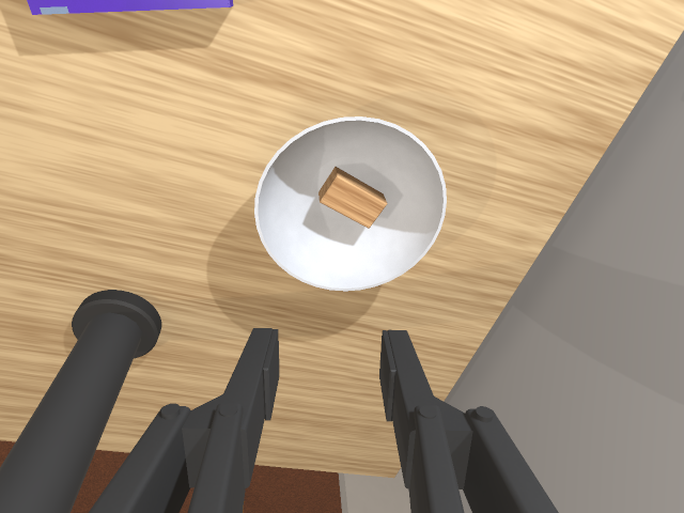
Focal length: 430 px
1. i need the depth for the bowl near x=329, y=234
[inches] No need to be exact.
18 in
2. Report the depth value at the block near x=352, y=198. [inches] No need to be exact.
16 in
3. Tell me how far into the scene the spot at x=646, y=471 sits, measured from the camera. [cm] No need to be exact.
36 cm
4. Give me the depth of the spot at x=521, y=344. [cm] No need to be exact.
54 cm
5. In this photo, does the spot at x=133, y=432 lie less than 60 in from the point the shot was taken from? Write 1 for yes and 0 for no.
1
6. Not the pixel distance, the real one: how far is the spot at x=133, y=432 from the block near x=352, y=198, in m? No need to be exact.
0.47 m
